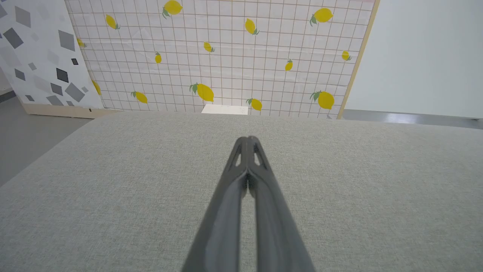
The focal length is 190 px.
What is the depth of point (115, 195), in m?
0.228
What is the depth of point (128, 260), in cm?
16.7
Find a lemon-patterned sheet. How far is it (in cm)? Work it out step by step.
Position in the image: (183, 54)
Edge pixels: (85, 59), (356, 59)
Size in the image = 356 - 85 = 271 px
Real size: about 126.1 cm
Depth = focal length * real size / size in the image = 190 * 126.1 / 271 = 88.4 cm
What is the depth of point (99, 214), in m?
0.205
